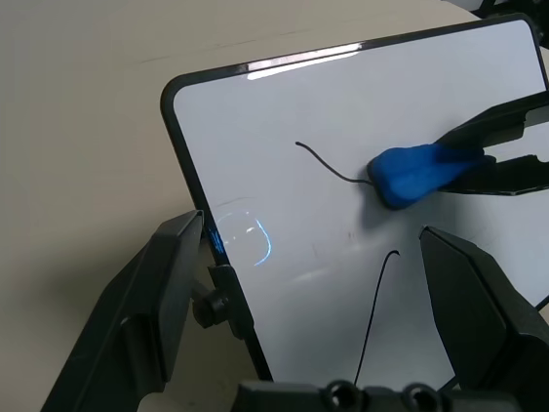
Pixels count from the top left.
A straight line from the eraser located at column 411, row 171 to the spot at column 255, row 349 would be 0.113 meters long.
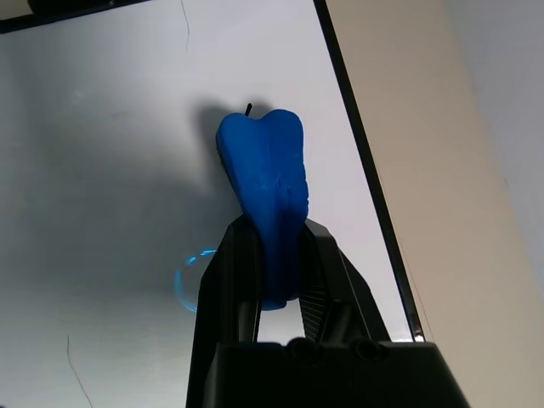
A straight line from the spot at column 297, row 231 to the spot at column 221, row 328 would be 0.052 meters long.
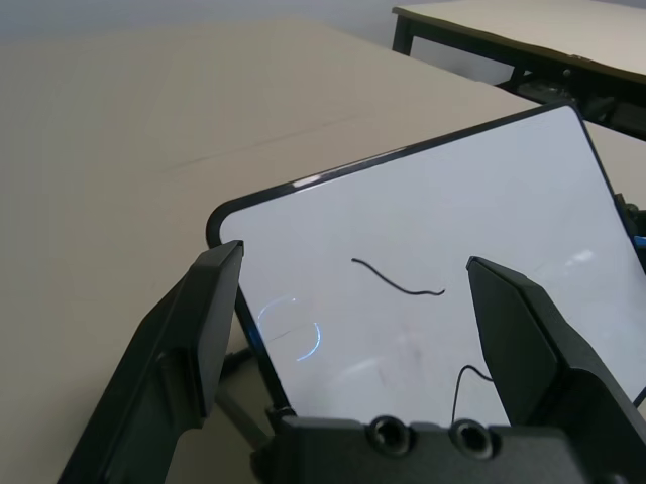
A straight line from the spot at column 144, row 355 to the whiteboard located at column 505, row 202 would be 0.194 meters long.
